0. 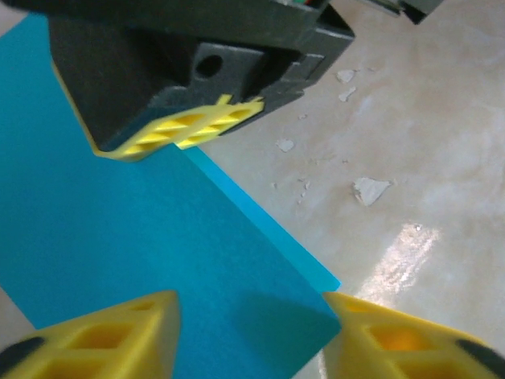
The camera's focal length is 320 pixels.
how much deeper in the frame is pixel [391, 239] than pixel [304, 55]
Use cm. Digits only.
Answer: 7.3
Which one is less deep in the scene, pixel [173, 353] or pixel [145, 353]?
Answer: pixel [145, 353]
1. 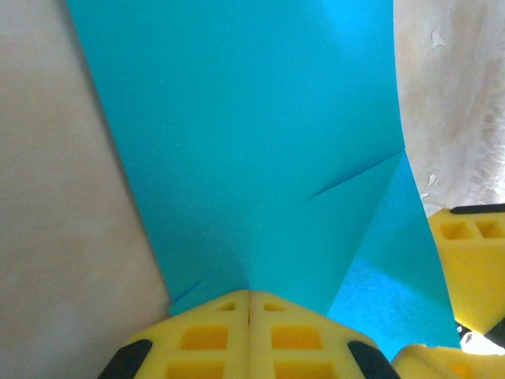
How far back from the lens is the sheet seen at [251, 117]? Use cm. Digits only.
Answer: 7.7
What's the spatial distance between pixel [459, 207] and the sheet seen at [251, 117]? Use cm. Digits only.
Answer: 11.3
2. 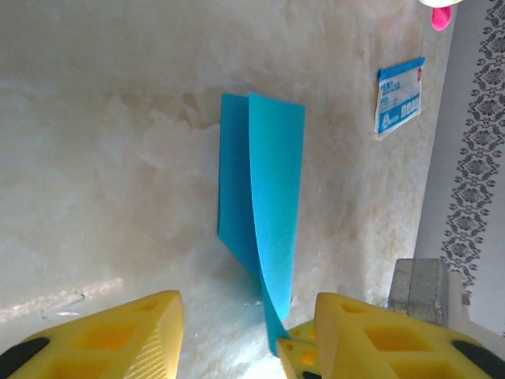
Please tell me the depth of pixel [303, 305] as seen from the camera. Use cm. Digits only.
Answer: 33.5
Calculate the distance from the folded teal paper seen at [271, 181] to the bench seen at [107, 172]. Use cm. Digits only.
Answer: 12.9
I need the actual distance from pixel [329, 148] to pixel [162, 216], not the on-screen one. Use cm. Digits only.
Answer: 19.6
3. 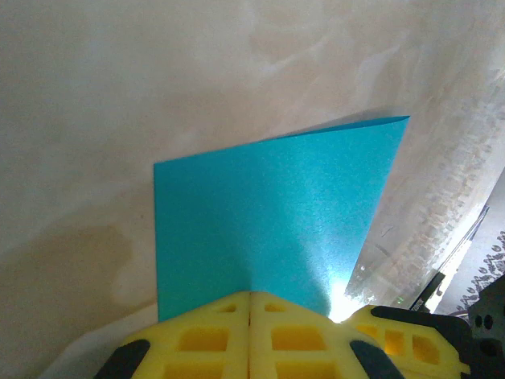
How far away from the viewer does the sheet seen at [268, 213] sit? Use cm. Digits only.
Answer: 8.1
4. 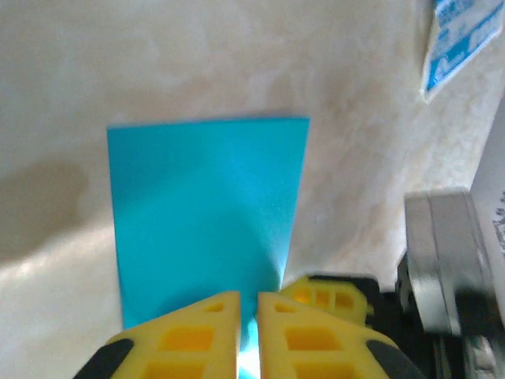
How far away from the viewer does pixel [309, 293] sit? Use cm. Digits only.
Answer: 17.7
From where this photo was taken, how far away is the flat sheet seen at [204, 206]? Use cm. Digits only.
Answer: 13.5
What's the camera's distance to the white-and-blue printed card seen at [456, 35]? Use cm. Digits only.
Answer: 25.5
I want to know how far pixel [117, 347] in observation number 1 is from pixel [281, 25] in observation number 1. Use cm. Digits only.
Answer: 8.3
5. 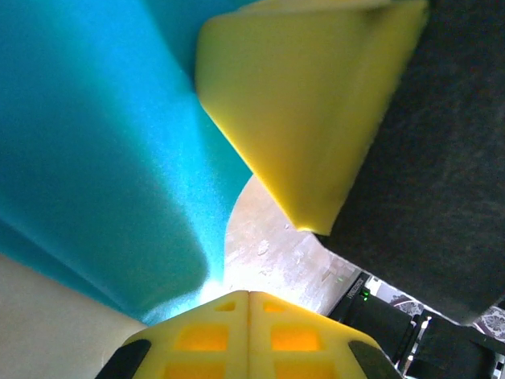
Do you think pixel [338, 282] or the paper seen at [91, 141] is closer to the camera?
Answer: paper seen at [91, 141]
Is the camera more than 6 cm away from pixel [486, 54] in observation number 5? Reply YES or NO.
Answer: NO.
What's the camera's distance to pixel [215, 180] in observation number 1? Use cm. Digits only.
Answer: 7.5
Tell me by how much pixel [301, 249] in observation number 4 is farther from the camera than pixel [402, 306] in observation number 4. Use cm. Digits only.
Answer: 4.5
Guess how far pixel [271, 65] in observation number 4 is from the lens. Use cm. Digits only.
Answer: 13.4
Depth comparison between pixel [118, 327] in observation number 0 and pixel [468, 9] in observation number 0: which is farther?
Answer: pixel [468, 9] in observation number 0
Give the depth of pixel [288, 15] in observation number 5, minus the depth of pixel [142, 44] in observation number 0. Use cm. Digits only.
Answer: -2.3
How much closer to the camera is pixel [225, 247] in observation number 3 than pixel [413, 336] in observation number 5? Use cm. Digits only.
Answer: 24.9
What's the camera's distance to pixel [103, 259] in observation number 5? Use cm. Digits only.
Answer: 6.3
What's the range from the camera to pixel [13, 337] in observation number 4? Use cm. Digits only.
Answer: 9.7
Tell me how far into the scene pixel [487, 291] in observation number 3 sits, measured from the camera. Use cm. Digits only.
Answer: 15.1
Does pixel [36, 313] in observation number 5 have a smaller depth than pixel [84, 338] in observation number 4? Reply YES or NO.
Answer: YES.
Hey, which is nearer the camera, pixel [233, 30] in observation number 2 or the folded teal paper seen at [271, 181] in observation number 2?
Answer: pixel [233, 30] in observation number 2
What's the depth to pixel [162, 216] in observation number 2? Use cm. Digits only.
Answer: 18.4
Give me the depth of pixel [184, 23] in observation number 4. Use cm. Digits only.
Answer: 10.2
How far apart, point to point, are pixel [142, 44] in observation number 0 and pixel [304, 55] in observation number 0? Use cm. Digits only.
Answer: 3.3
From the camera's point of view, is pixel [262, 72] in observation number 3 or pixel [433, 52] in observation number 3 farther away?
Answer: pixel [433, 52] in observation number 3
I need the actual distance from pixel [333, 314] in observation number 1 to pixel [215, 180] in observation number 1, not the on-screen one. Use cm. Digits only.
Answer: 8.5
